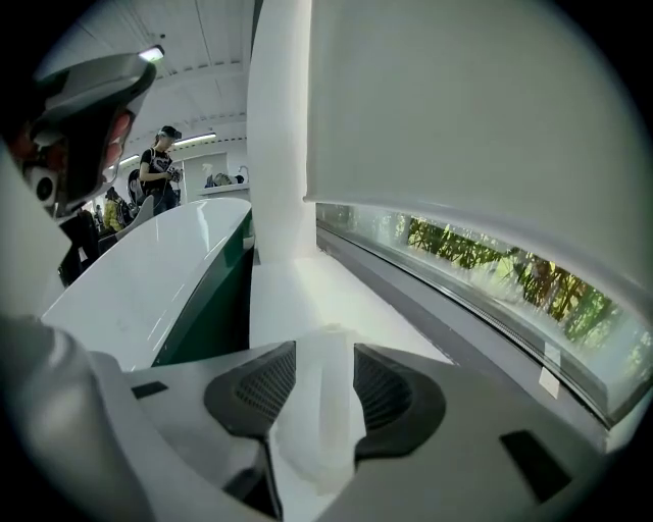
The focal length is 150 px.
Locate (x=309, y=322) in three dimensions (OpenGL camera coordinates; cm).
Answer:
(-3.1, -10.3, -26.7)

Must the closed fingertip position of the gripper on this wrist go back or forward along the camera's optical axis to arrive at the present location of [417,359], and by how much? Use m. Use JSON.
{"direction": "back", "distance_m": 0.040}

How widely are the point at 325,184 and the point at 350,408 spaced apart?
1.244 ft

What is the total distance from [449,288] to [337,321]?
0.239 metres

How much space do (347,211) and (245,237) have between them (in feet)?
1.738

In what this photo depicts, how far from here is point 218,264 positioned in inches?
12.66

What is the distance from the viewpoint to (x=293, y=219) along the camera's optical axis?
1.542ft

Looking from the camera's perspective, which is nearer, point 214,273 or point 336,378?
point 336,378

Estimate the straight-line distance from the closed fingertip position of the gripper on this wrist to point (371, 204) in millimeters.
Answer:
156

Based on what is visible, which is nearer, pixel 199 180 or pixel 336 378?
pixel 336 378

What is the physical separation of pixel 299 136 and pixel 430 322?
0.547 metres

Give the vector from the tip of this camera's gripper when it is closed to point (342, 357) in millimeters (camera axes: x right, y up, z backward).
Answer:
(29, -78, -95)

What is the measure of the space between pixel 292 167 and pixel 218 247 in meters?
0.298

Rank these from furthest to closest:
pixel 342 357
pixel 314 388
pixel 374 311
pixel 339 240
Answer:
pixel 339 240
pixel 374 311
pixel 342 357
pixel 314 388

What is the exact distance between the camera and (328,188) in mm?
304

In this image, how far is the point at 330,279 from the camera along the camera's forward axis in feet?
1.313

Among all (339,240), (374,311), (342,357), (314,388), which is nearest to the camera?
(314,388)

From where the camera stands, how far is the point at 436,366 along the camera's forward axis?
0.058 m

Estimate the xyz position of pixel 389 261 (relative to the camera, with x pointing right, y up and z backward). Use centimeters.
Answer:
(16.4, 1.0, -39.0)

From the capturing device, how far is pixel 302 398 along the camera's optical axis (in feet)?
0.488

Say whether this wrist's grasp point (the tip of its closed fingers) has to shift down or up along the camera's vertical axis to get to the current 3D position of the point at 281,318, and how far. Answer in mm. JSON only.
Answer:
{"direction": "down", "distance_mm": 47}

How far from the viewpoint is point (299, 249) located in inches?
20.37

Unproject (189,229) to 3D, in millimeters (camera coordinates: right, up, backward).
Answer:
(-713, 185, -634)

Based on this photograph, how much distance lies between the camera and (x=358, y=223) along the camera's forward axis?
0.626m

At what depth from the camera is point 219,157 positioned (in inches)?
155.45

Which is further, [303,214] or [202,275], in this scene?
[303,214]

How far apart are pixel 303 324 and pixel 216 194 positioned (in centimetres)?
137.5
